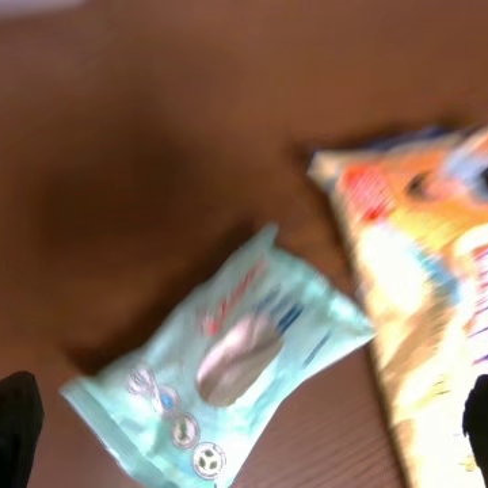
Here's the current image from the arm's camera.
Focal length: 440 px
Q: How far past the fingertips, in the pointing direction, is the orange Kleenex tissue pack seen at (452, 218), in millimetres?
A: Roughly 110mm
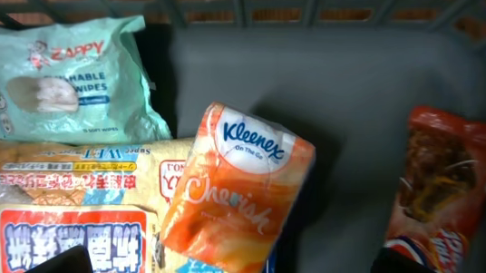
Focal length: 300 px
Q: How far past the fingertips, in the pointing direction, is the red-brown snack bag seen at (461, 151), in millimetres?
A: Roughly 68mm
